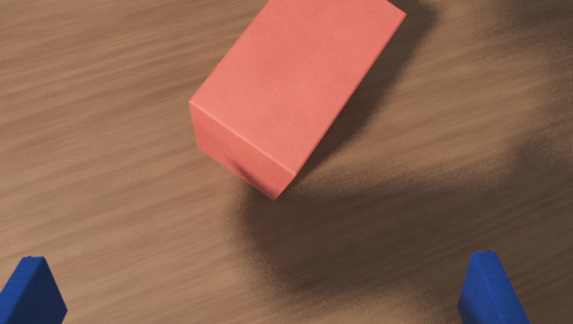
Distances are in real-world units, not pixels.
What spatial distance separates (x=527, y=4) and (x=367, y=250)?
182 millimetres

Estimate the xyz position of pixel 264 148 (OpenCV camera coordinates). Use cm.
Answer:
(-0.8, -0.5, 17.7)

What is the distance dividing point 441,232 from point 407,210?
2.2 centimetres

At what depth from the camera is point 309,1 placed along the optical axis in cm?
19.2

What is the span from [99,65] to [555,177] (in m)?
0.257

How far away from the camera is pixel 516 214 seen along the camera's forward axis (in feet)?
0.868

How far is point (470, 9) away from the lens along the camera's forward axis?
28.8 centimetres

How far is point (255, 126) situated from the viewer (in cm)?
17.9

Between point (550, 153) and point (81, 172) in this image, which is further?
point (550, 153)

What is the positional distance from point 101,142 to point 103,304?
0.079 meters

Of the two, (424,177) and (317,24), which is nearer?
(317,24)

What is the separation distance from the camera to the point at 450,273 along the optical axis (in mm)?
253

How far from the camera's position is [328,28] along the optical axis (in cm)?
19.1

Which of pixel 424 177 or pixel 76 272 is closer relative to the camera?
pixel 76 272

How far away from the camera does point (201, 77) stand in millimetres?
256

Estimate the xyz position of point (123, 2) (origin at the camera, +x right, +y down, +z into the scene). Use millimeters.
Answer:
(-87, -86, 259)

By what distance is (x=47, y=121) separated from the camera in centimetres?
24.1
